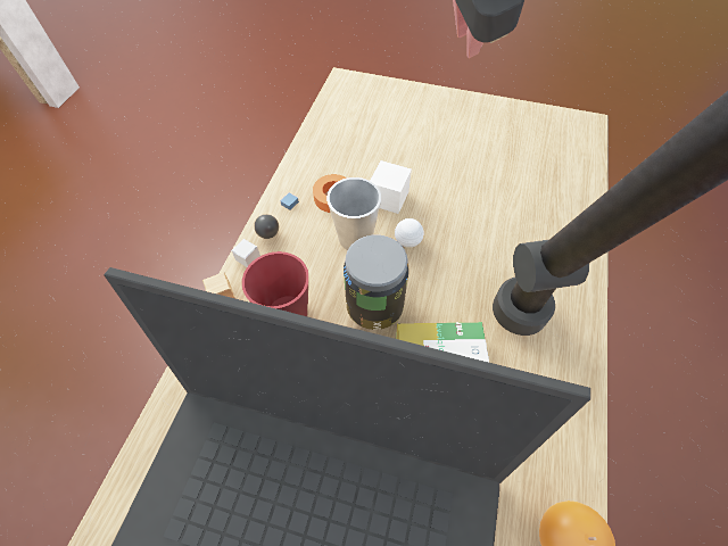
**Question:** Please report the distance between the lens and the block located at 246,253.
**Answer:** I'd estimate 23.2 inches.

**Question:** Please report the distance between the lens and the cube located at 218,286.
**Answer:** I'd estimate 21.9 inches.

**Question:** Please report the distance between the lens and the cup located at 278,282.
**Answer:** I'd estimate 21.7 inches.

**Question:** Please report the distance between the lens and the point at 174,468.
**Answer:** I'd estimate 18.0 inches.

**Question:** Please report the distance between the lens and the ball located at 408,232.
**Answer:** I'd estimate 23.3 inches.

